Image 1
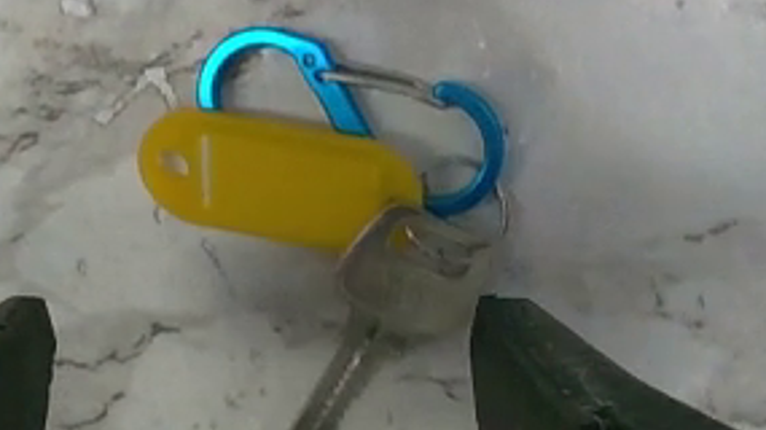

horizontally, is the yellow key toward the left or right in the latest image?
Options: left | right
left

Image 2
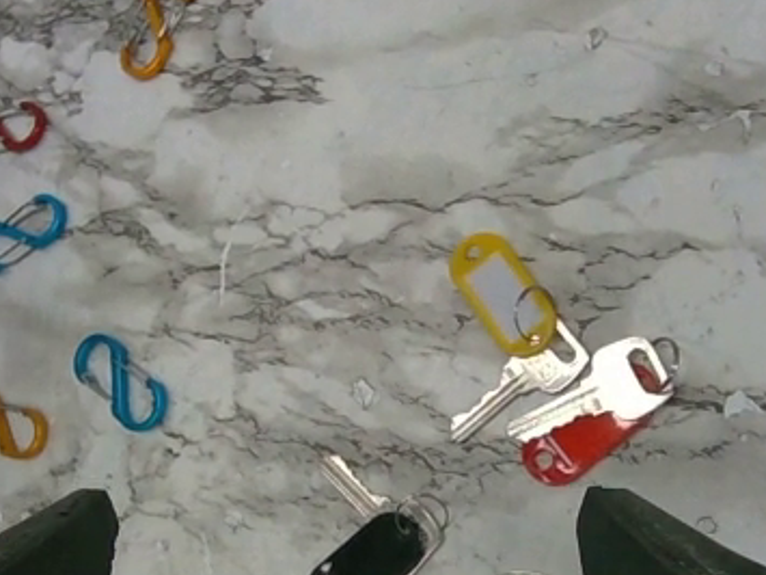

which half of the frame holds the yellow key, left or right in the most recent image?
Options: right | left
right

